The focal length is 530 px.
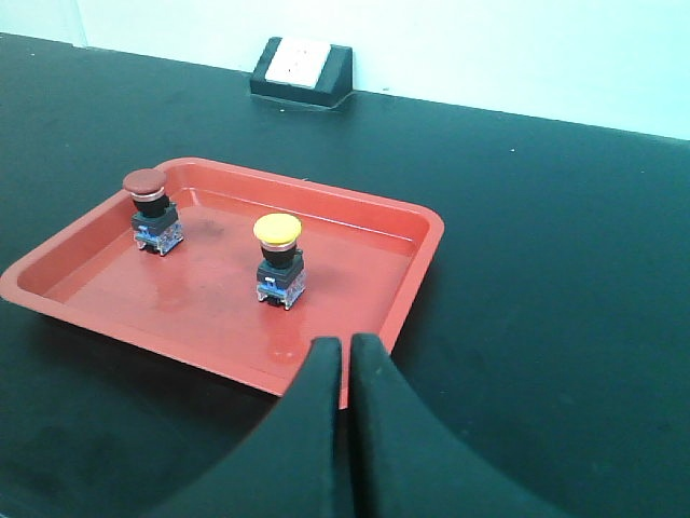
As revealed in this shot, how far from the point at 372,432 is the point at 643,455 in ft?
1.165

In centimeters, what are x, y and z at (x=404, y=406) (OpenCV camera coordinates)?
(0.9, 2.6, 8.6)

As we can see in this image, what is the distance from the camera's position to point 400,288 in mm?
439

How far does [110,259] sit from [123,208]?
6.1cm

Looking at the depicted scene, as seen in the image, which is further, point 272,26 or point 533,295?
point 272,26

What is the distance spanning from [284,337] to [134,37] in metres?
0.825

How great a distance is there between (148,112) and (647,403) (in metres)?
0.733

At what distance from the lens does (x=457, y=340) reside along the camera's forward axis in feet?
1.434

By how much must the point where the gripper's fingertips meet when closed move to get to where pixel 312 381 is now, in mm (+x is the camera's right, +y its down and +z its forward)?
(-6, -6, -27)

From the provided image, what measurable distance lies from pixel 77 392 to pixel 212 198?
27.0cm

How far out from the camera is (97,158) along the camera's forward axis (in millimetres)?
688

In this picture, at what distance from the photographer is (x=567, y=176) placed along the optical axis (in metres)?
0.663

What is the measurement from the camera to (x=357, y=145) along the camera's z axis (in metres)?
0.729

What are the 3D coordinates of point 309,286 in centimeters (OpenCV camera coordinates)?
(-3.3, 3.9, 48.5)

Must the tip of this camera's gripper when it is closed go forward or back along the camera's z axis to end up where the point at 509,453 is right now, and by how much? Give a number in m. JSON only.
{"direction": "forward", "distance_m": 0.238}

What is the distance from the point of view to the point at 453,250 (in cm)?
53.5

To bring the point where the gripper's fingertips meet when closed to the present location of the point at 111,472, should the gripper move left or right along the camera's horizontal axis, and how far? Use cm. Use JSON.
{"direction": "left", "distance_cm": 15.0}

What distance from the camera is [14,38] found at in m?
1.101

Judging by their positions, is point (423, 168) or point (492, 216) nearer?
point (492, 216)

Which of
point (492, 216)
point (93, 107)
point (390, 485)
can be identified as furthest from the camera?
point (93, 107)

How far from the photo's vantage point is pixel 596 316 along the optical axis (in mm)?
463

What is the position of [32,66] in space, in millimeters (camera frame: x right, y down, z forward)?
(-564, -321, 966)

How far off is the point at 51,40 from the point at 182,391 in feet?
3.270

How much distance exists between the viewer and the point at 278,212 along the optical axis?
58.2 centimetres

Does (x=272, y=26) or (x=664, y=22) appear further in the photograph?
(x=272, y=26)

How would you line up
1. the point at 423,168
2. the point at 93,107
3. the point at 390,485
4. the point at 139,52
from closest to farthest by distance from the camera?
the point at 390,485 → the point at 423,168 → the point at 93,107 → the point at 139,52

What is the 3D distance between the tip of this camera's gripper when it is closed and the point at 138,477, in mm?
283
